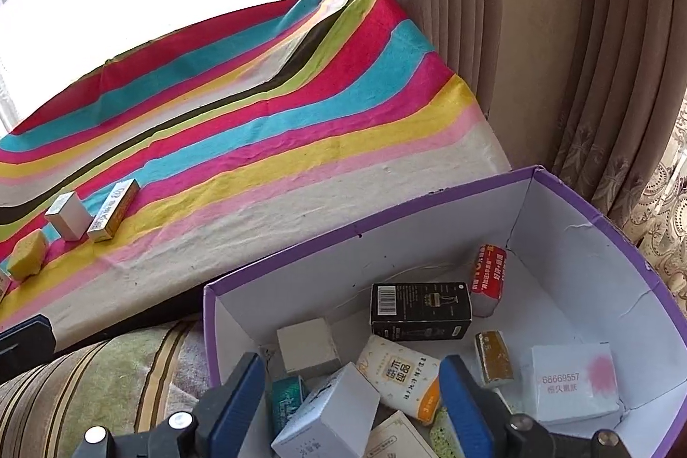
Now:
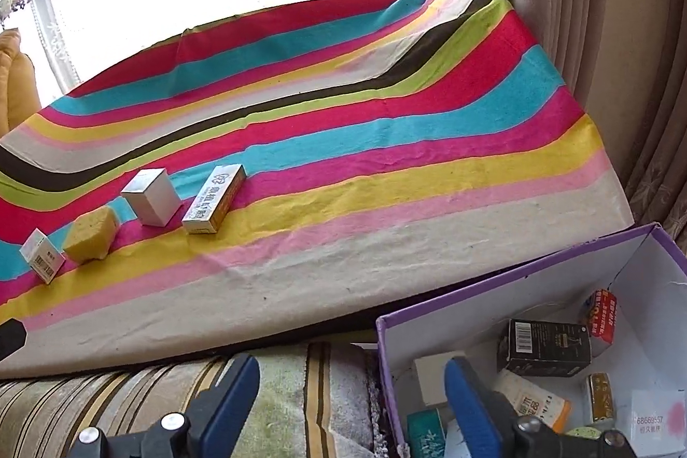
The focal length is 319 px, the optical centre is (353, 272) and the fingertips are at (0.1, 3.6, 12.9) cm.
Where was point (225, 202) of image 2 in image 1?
[118, 212]
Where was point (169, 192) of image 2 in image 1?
[80, 210]
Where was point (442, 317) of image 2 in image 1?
[278, 285]
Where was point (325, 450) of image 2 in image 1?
[158, 396]
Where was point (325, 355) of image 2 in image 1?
[187, 328]
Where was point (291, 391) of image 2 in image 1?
[145, 353]
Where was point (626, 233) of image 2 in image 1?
[493, 180]
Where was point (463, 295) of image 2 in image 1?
[284, 259]
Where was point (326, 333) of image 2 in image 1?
[194, 312]
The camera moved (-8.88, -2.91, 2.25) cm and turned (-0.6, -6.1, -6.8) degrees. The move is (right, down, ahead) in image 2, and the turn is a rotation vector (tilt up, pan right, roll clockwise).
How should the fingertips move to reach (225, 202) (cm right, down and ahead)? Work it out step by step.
In image 1: (118, 212)
Lens distortion: too large to triangulate
Estimated depth ≈ 25.4 cm
Right of the camera ≈ -11.0 cm
Down from the camera ≈ -6.0 cm
Offset = (right, down, depth) - fingertips = (-11.0, -6.0, 25.4) - (0.1, 3.6, 12.9) = (-11.1, -9.6, 12.5) cm
Between the fingers? no
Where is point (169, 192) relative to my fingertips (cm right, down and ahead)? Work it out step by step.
In image 1: (80, 210)
Lens distortion: too large to triangulate
Estimated depth ≈ 25.6 cm
Right of the camera ≈ -17.2 cm
Down from the camera ≈ -7.5 cm
Offset = (right, down, depth) - fingertips = (-17.2, -7.5, 25.6) - (0.1, 3.6, 12.9) = (-17.3, -11.1, 12.7) cm
Between the fingers? no
